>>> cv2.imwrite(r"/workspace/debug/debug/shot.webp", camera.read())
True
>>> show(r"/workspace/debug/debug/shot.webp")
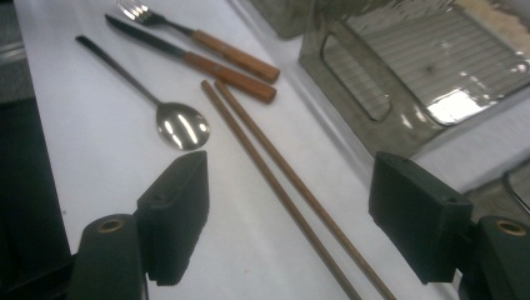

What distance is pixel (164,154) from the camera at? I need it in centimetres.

22.4 cm

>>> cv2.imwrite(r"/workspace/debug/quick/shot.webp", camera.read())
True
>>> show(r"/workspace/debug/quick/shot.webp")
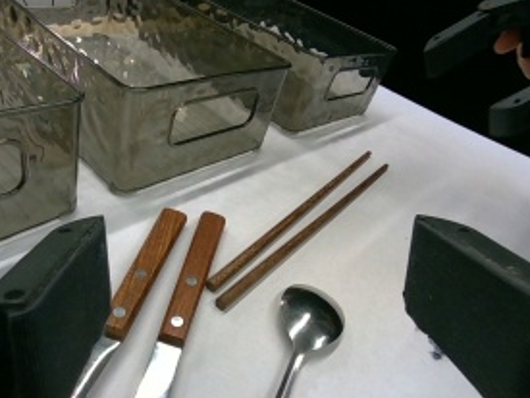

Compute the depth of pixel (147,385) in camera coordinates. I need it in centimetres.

17.4 cm

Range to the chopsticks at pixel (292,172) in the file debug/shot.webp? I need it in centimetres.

22.3 cm

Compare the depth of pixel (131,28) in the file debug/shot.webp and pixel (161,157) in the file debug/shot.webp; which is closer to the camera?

pixel (161,157) in the file debug/shot.webp

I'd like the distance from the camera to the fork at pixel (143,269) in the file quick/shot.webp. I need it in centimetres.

21.3 cm

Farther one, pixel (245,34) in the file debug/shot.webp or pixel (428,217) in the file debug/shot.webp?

pixel (245,34) in the file debug/shot.webp

